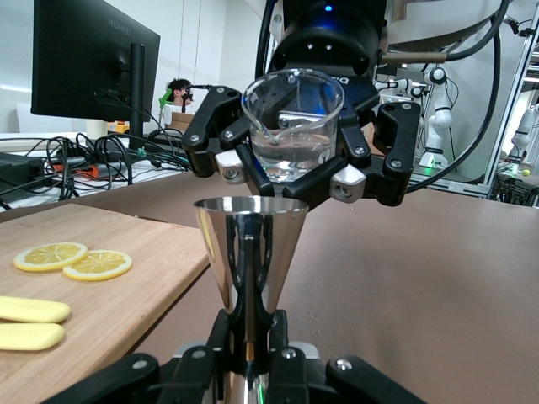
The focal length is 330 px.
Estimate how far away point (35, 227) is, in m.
0.377
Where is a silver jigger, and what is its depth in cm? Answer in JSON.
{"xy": [249, 231], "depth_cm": 10.6}
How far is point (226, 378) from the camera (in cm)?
12.1
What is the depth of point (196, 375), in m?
0.103
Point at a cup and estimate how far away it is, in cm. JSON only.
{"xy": [292, 105], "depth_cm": 19.8}
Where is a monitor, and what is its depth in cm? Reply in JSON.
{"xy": [96, 55], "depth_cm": 88.4}
